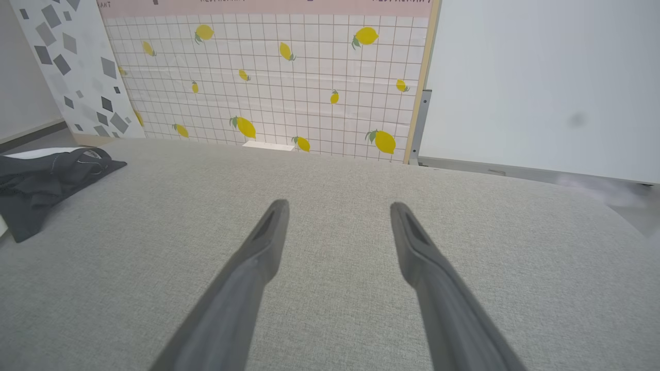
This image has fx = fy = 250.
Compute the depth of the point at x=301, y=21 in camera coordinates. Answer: That's 84.0 cm.
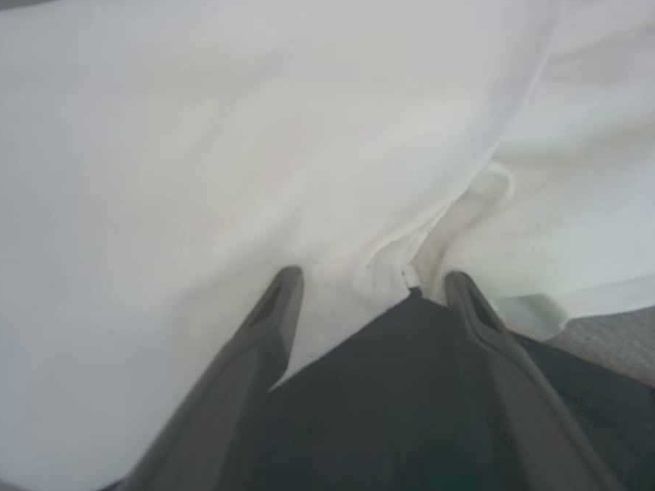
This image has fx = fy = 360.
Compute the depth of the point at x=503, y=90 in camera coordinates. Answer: That's 11.0 cm.
